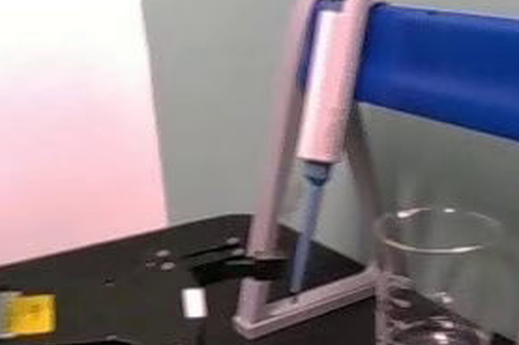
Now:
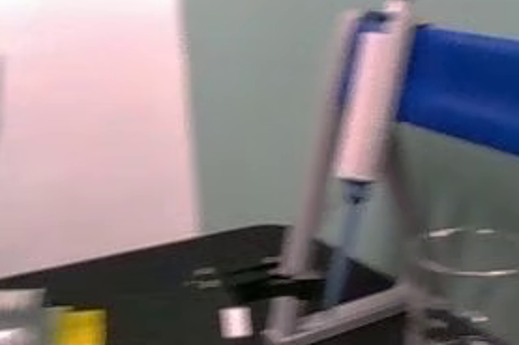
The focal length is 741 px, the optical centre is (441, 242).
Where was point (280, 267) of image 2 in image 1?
[242, 248]
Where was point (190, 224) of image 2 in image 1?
[158, 218]
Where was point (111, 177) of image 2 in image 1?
[75, 172]
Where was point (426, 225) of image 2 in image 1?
[391, 207]
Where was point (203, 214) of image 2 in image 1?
[169, 208]
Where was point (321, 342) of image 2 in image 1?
[290, 327]
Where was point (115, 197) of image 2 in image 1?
[80, 193]
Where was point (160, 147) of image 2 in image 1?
[124, 140]
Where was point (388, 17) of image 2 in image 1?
out of view
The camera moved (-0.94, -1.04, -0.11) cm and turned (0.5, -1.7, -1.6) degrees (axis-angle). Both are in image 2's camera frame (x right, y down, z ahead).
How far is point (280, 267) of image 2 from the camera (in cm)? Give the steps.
In image 1: (242, 248)
Lens distortion: small
With the camera's turn undone = (242, 248) rotated by (-0.5, 1.7, 1.6) degrees = (265, 249)
Disparity in y = 249 − 267 = -18 px
Pixels from centre = 249 − 242 = 7 px
Depth = (focal length × move down − pixels from centre × move ahead) ÷ disparity = (741 × (-1.04) − 7 × (-0.11)) ÷ (-18) = (-770.64 − (-0.77)) ÷ (-18) = -769.87 ÷ (-18) = 42.8 cm
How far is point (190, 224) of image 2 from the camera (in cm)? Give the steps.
In image 1: (158, 218)
Lens distortion: small
With the camera's turn undone = (158, 218) rotated by (-0.5, 1.7, 1.6) degrees = (184, 217)
Disparity in y = 217 − 224 = -7 px, too small to triangulate
Depth ≈ 111.4 cm
